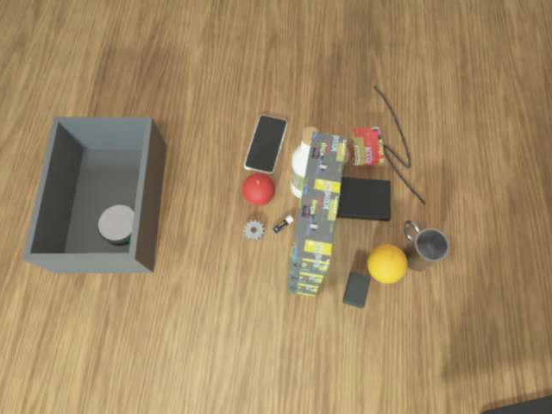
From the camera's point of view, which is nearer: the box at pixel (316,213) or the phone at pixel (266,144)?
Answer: The box
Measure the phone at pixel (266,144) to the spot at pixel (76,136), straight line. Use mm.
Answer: About 414 mm
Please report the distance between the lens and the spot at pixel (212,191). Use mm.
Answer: About 950 mm
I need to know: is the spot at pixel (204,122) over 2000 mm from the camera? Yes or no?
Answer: No
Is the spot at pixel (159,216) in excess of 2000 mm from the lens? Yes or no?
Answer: No
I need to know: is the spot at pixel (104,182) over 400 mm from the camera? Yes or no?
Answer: Yes
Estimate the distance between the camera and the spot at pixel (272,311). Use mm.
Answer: About 854 mm
